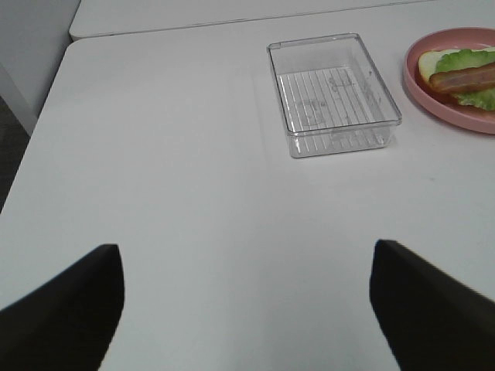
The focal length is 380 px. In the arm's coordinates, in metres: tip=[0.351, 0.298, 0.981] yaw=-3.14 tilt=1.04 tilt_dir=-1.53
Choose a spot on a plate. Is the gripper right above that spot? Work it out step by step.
Plate: pixel (475, 119)
Spot straight below the gripper: below the image
Error right in the image: about 0.264 m
Error up in the image: about 0.283 m
Image right, in the arm's axes = (cos(yaw), sin(yaw)) = (cos(-3.14), sin(-3.14)) = (-1.000, -0.002)
Image up, in the arm's axes = (-sin(yaw), cos(yaw)) = (0.002, -1.000)
Move = error right * image right + error up * image up = 0.264 * (-1.000, -0.002) + 0.283 * (0.002, -1.000) = (-0.263, -0.284) m
Target = tip + move = (0.351, 0.298) + (-0.263, -0.284) = (0.088, 0.014) m
Length of the move = sqrt((-0.263)^2 + (-0.284)^2) = 0.387 m
Lined up (within 0.02 m)? 0.387 >= 0.02, so no
